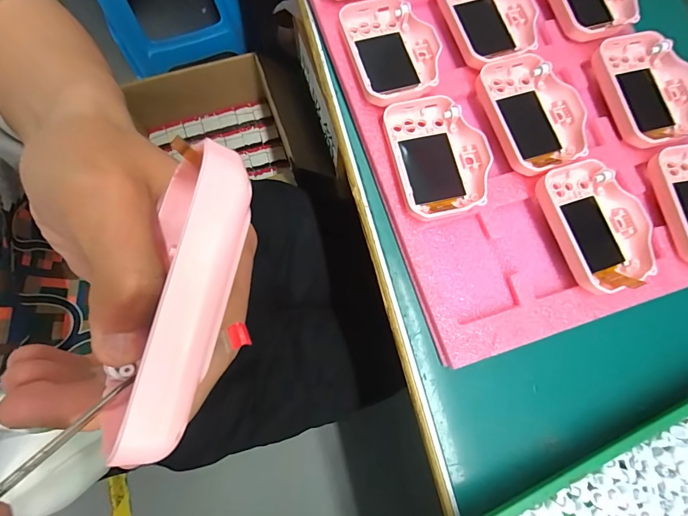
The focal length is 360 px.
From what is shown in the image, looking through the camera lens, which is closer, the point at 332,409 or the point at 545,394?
the point at 545,394

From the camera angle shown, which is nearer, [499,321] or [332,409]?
[499,321]

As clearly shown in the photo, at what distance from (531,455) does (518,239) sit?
0.449ft

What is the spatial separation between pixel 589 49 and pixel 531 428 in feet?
0.899

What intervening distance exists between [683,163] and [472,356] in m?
0.204

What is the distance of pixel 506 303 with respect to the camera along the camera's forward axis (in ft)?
0.769

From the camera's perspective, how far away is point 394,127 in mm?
249

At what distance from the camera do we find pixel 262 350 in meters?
0.387

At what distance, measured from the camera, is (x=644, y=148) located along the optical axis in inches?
9.85

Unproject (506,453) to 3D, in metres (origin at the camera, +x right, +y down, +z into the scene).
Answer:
(0.101, 0.122, 0.225)

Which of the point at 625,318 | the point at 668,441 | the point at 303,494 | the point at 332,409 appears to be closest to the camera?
the point at 668,441

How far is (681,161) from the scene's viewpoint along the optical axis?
0.252m

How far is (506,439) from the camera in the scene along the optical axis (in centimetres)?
22.8

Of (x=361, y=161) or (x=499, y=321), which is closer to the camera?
(x=499, y=321)

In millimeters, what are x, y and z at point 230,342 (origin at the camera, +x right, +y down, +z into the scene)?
(-32, 24, 103)

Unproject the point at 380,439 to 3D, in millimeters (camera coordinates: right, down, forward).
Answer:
(116, 580, 1152)

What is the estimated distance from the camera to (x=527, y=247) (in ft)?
0.806

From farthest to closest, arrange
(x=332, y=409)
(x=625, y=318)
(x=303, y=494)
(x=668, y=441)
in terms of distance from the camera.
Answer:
1. (x=303, y=494)
2. (x=332, y=409)
3. (x=625, y=318)
4. (x=668, y=441)

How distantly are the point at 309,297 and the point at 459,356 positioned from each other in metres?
0.274

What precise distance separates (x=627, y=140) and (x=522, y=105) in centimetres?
7.5

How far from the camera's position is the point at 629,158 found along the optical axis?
0.255 meters

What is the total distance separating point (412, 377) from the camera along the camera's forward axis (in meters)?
0.233
